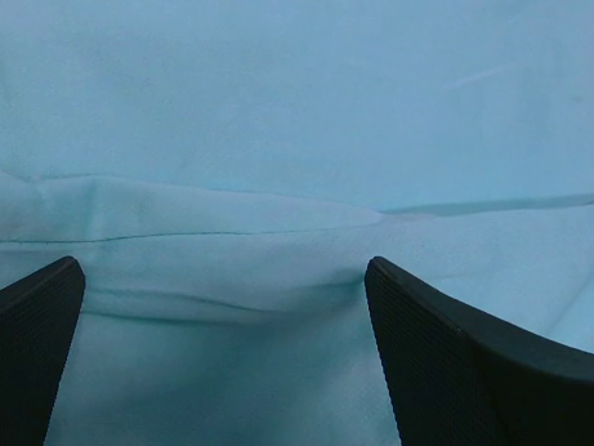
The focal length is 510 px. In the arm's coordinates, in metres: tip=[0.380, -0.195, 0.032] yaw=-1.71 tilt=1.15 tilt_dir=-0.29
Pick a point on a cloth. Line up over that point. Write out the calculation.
Cloth: at (219, 98)
Spot straight below the gripper: (213, 273)
Gap right in the image ≈ 0.003 m
Gap up in the image ≈ 0.061 m
Image right, in the arm's axes = (cos(yaw), sin(yaw)) = (cos(-1.71), sin(-1.71)) = (-0.139, -0.990)
Image up, in the arm's axes = (-sin(yaw), cos(yaw)) = (0.990, -0.139)
Move = gap right * image right + gap up * image up = 0.003 * (-0.139, -0.990) + 0.061 * (0.990, -0.139) = (0.060, -0.011) m
New position = tip + move = (0.380, -0.195) + (0.060, -0.011) = (0.440, -0.206) m
Distance to move = sqrt(0.060^2 + (-0.011)^2) = 0.061 m
Lined up before moving (within 0.02 m)? 0.061 >= 0.02, so no
